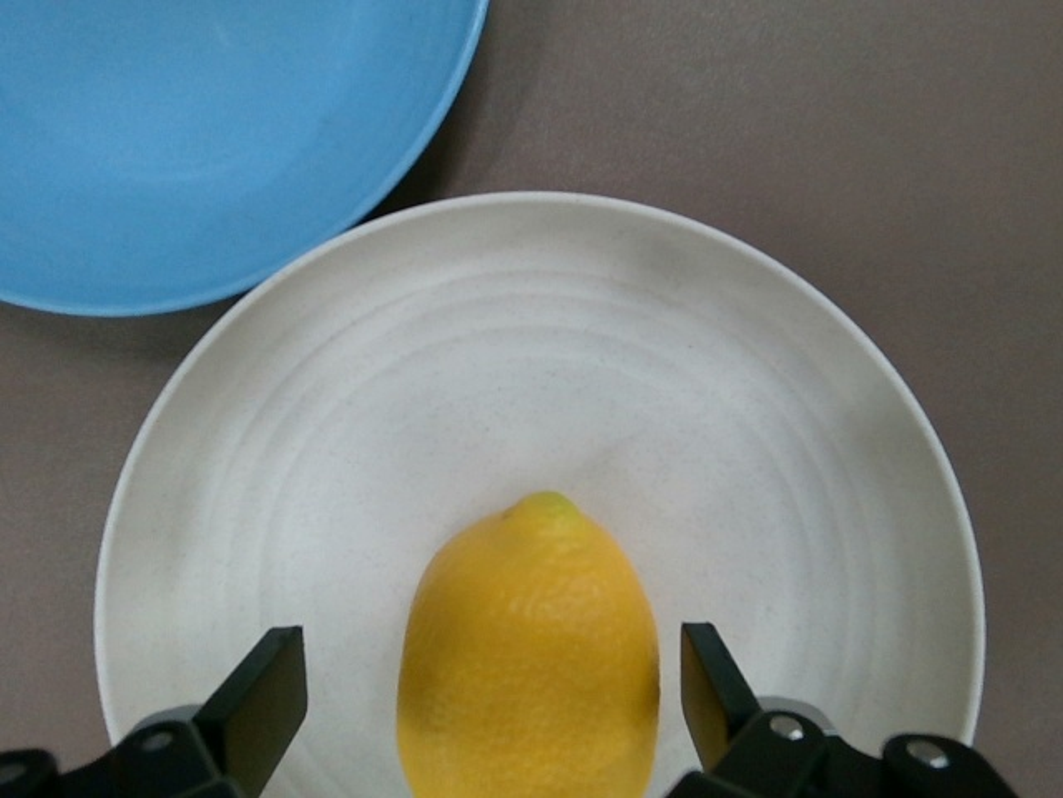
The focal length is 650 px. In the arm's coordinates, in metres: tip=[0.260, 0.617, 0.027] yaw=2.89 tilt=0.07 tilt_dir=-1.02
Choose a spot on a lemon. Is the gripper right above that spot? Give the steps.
Lemon: at (529, 685)
Where the gripper would land: (493, 635)
Error right in the image ≈ 0.010 m
Error up in the image ≈ 0.000 m
Image right, in the arm's axes = (cos(yaw), sin(yaw)) = (cos(2.89), sin(2.89)) = (-0.969, 0.249)
Image up, in the arm's axes = (-sin(yaw), cos(yaw)) = (-0.249, -0.969)
Move = error right · image right + error up · image up = 0.010 · (-0.969, 0.249) + 0.000 · (-0.249, -0.969) = (-0.010, 0.002) m
New position = tip + move = (0.260, 0.617) + (-0.010, 0.002) = (0.250, 0.619) m
Length of the move = √((-0.010)² + 0.002²) = 0.010 m
Lined up (within 0.02 m)? 0.010 < 0.02, so yes
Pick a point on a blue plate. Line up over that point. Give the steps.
Blue plate: at (190, 142)
Where the gripper would land: (493, 635)
Error right in the image ≈ -0.086 m
Error up in the image ≈ 0.134 m
Image right, in the arm's axes = (cos(yaw), sin(yaw)) = (cos(2.89), sin(2.89)) = (-0.969, 0.249)
Image up, in the arm's axes = (-sin(yaw), cos(yaw)) = (-0.249, -0.969)
Move = error right · image right + error up · image up = -0.086 · (-0.969, 0.249) + 0.134 · (-0.249, -0.969) = (0.050, -0.151) m
New position = tip + move = (0.260, 0.617) + (0.050, -0.151) = (0.310, 0.466) m
Length of the move = √(0.050² + (-0.151)²) = 0.159 m
Lined up before the move (within 0.02 m)? 0.159 ≥ 0.02, so no
